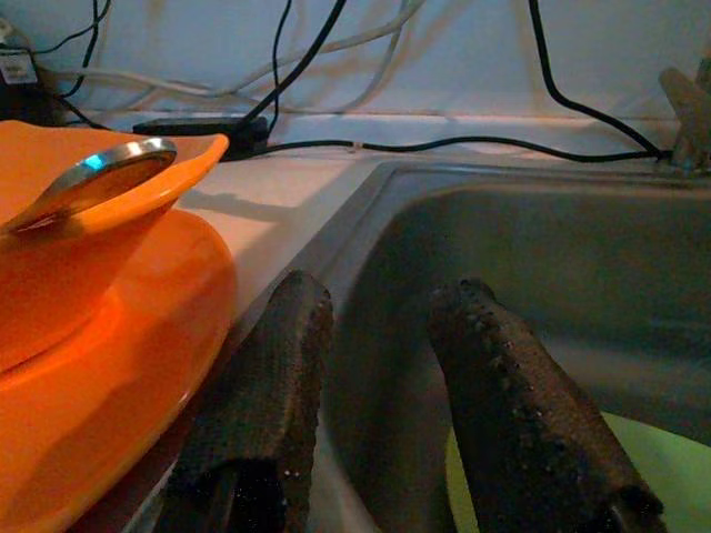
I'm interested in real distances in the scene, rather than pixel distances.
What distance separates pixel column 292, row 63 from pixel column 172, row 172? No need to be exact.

36 cm.

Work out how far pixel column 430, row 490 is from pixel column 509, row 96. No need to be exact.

35 cm.

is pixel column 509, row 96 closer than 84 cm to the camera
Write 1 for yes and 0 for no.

1

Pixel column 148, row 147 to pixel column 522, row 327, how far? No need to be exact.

8 cm.

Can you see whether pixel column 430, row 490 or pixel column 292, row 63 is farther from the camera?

Pixel column 292, row 63.

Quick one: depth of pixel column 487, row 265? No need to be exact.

38 cm.

